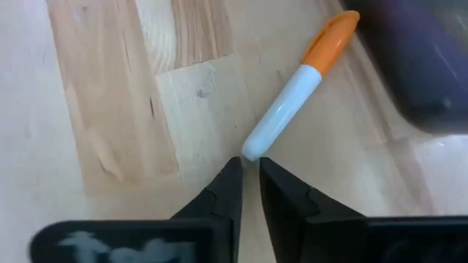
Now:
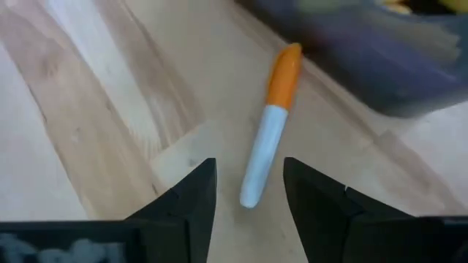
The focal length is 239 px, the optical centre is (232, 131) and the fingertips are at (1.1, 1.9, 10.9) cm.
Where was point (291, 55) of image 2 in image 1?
[345, 23]
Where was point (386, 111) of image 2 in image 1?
[415, 118]
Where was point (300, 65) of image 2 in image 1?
[349, 39]
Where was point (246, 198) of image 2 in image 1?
[249, 152]
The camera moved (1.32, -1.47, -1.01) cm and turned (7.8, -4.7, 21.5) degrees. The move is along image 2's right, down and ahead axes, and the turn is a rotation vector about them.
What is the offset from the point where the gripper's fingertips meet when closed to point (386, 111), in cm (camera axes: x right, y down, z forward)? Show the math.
In image 1: (415, 118)
Lens distortion: small
With the camera's turn undone = (415, 118) rotated by (-7.8, 4.7, -21.5) degrees = (431, 77)
Parallax in x = 431 − 386 = 45 px
Pixels from centre = 431 − 232 = 199 px
Depth = (focal length × move right − pixels from centre × move ahead) ÷ parallax = (239 × 1.32 − 199 × (-1.01)) ÷ 45 = (315.48 − (-200.99)) ÷ 45 = 516.47 ÷ 45 = 11.5 cm
Right of the camera = (x − centre x) × depth ÷ focal length = (386 − 232) × 11.5 ÷ 239 = 7.4 cm
Down from the camera = (y − centre y) × depth ÷ focal length = (111 − 131) × 11.5 ÷ 239 = -1.0 cm
From the fingertips = (right, down, depth) − fingertips = (7.4, -1.0, 11.5) − (1.1, 1.9, 10.9) = (6.3, -2.9, 0.6) cm
Between the fingers? no
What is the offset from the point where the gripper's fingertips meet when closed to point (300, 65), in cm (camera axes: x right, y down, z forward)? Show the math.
In image 1: (349, 39)
Lens distortion: small
With the camera's turn undone = (349, 39) rotated by (-7.8, 4.7, -21.5) degrees = (331, 33)
Parallax in y = 33 − 65 = -32 px
Pixels from centre = 33 − 131 = -98 px
Depth = (focal length × move down − pixels from centre × move ahead) ÷ parallax = (239 × (-1.47) − (-98) × (-1.01)) ÷ (-32) = (-351.33 − 98.98) ÷ (-32) = -450.31 ÷ (-32) = 14.1 cm
Right of the camera = (x − centre x) × depth ÷ focal length = (300 − 232) × 14.1 ÷ 239 = 4.0 cm
Down from the camera = (y − centre y) × depth ÷ focal length = (65 − 131) × 14.1 ÷ 239 = -3.9 cm
From the fingertips = (right, down, depth) − fingertips = (4.0, -3.9, 14.1) − (1.1, 1.9, 10.9) = (2.9, -5.8, 3.2) cm
Between the fingers? no
